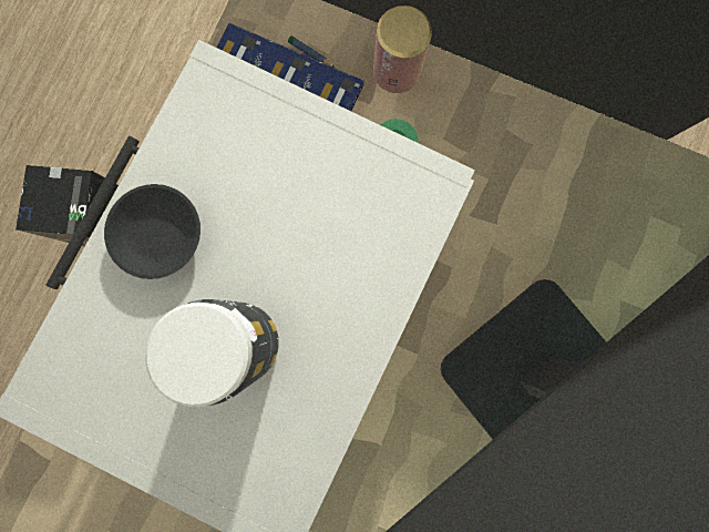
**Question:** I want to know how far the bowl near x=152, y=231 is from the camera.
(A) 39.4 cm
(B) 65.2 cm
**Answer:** (A) 39.4 cm

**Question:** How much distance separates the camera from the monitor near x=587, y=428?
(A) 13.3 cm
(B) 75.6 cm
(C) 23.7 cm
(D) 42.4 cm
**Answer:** (D) 42.4 cm

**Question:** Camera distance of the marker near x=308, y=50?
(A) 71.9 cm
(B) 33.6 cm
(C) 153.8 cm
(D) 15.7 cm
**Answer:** (A) 71.9 cm

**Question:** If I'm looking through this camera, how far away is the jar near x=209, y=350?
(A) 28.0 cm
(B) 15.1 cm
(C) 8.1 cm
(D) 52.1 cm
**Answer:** (A) 28.0 cm

